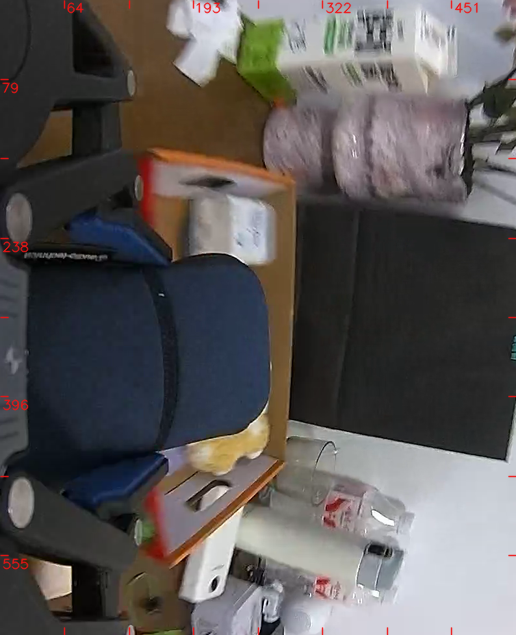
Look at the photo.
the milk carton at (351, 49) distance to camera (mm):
429
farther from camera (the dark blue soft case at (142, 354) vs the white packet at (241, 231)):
white packet
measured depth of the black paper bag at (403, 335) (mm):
502
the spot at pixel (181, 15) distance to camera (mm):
390
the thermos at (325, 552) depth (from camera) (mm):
521
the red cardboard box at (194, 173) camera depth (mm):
368
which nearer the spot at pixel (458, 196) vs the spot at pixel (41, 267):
spot at pixel (41, 267)
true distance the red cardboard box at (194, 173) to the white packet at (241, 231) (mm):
84
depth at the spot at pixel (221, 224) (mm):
425
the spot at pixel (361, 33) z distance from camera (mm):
425
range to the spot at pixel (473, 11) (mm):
522
